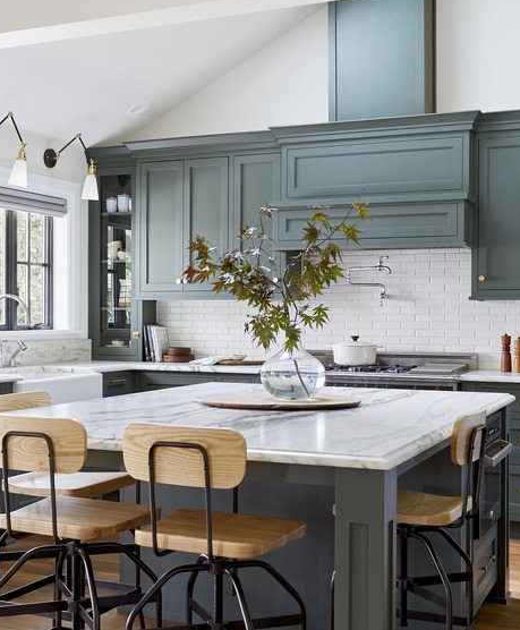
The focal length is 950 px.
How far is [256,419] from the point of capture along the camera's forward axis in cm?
321

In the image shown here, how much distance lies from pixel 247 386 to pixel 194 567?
1.67 meters

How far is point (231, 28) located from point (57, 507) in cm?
423

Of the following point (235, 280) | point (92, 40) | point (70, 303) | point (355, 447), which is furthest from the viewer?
point (70, 303)

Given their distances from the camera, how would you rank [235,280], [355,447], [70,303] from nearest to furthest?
[355,447]
[235,280]
[70,303]

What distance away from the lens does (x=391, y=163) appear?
20.0 feet

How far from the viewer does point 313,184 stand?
6288 mm

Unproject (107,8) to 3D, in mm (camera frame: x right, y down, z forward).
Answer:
(-615, -1226, 3866)

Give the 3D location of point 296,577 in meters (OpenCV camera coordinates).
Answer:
(0.14, 1.00, 3.61)

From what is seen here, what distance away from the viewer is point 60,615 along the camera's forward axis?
3.12 metres

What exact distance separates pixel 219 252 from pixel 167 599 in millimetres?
3389

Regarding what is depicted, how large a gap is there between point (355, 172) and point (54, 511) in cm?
397

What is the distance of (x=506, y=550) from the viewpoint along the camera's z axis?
14.5 ft

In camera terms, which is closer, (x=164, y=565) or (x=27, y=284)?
(x=164, y=565)

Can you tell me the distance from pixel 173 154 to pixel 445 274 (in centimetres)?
210

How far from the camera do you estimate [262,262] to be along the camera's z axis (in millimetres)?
6694

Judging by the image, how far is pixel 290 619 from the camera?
2845mm

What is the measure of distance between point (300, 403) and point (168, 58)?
3.60 meters

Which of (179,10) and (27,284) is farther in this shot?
(27,284)

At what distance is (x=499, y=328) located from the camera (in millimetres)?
6365

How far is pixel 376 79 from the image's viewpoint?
20.7 ft

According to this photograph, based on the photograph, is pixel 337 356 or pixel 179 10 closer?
pixel 179 10

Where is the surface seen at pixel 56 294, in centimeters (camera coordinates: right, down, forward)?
(-151, -16, 700)
